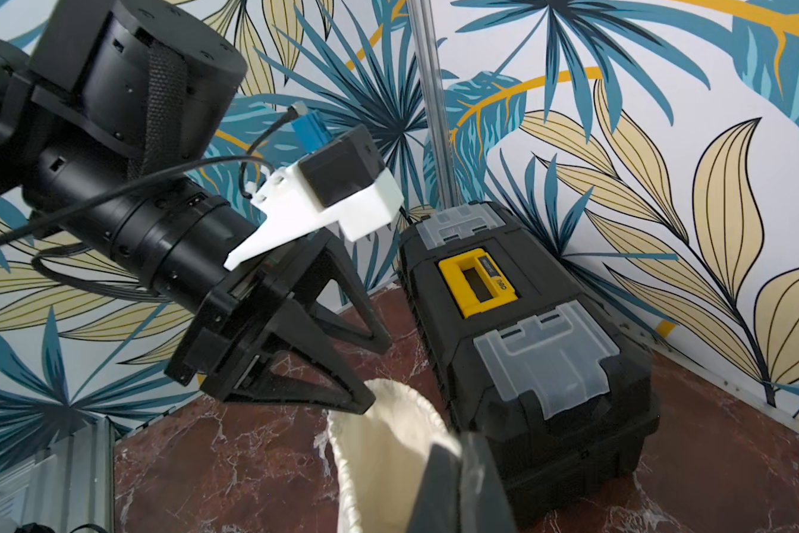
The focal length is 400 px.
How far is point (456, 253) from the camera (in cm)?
58.6
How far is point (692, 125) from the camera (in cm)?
49.2
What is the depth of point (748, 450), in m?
0.48
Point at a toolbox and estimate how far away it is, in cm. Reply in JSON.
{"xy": [544, 373], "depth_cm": 39.0}
